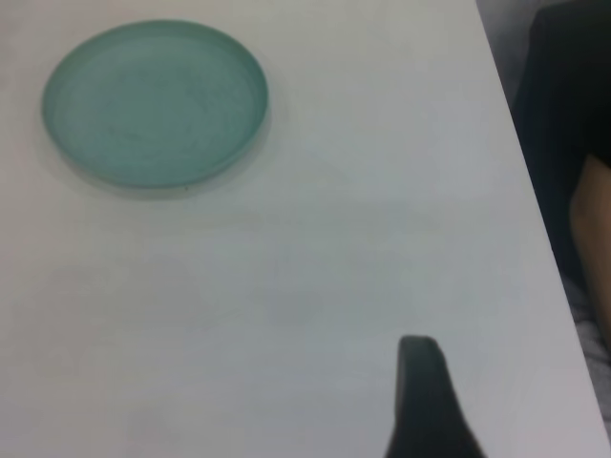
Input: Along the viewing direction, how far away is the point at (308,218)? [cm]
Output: The camera is 50.5 cm from the point at (308,218).
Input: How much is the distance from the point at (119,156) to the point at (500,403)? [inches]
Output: Around 14.8 in, point to point.
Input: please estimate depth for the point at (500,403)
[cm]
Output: It's roughly 43.0 cm from the lens.
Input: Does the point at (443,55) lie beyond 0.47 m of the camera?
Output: Yep
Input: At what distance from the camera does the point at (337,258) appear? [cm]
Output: I'd say 48.6 cm.
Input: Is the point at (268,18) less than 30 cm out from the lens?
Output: Nope
